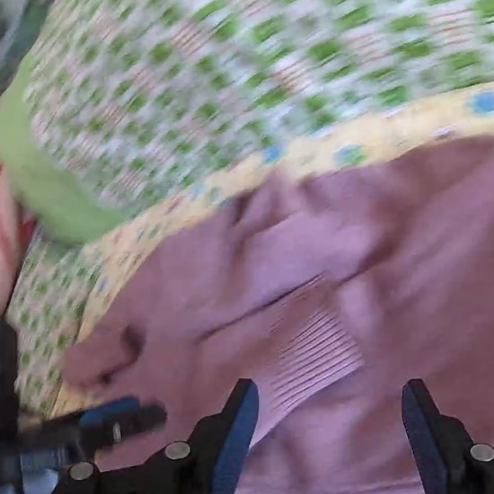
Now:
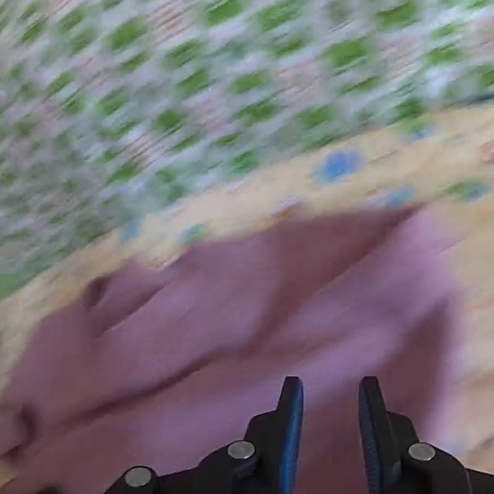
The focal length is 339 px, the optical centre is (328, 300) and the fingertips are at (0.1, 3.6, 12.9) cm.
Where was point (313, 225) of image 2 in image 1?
[465, 149]
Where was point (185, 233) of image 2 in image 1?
[340, 152]
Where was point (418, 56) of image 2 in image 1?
out of view
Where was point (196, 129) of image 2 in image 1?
[353, 60]
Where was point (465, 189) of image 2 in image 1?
out of view
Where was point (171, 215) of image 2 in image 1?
[321, 137]
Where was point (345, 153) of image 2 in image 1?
[492, 92]
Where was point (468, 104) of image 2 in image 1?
out of view
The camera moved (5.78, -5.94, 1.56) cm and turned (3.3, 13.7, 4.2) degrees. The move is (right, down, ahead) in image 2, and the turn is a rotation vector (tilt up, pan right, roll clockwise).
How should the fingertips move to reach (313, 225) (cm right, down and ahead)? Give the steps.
Same point in image 1: (465, 149)
Lens distortion: too large to triangulate
Depth ≈ 21.3 cm
Right of the camera = (x - centre x) × depth / focal length = (313 - 328) × 21.3 / 339 = -0.9 cm
Down from the camera = (y - centre y) × depth / focal length = (225 - 300) × 21.3 / 339 = -4.7 cm
Offset = (right, down, depth) - fingertips = (-0.9, -4.7, 21.3) - (0.1, 3.6, 12.9) = (-1.0, -8.3, 8.4) cm
Between the fingers? no
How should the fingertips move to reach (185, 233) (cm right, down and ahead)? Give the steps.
Same point in image 1: (340, 152)
Lens distortion: too large to triangulate
Depth ≈ 28.3 cm
Right of the camera ≈ -12.8 cm
Down from the camera ≈ -6.1 cm
Offset = (right, down, depth) - fingertips = (-12.8, -6.1, 28.3) - (0.1, 3.6, 12.9) = (-12.9, -9.7, 15.4) cm
Between the fingers? no
